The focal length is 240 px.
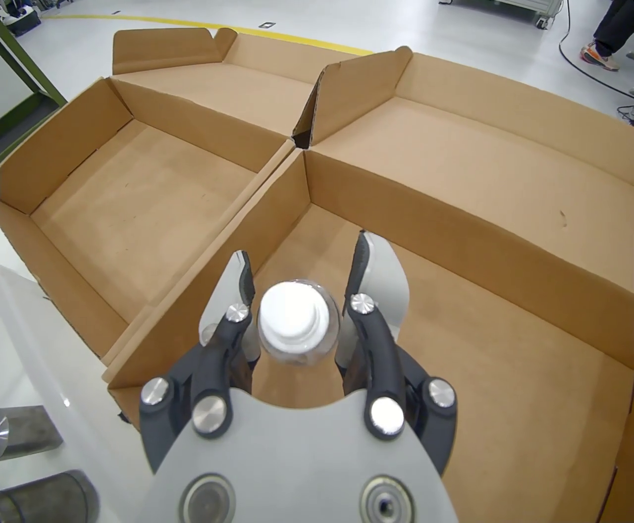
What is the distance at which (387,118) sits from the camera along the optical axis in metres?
0.244

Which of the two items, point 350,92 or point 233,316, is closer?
point 233,316

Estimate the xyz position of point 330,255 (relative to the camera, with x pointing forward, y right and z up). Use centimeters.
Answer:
(21.9, 1.9, -0.4)

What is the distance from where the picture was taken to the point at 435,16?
62.42 inches

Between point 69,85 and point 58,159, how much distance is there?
241.4 centimetres

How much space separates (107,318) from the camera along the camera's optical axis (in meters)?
0.194

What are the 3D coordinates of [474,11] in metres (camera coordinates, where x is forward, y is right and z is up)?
(1.579, 1.247, 1.798)

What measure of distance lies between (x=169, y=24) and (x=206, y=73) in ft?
9.086

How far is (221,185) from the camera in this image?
0.269 m

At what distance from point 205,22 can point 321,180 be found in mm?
2765

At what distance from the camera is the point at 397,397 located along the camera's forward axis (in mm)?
61

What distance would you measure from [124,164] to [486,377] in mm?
452

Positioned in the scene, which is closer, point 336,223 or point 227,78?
point 336,223

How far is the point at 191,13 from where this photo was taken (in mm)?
2107

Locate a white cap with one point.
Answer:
(293, 318)

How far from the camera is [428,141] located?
215 millimetres

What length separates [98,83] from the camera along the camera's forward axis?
0.957ft

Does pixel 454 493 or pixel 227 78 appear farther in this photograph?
pixel 227 78
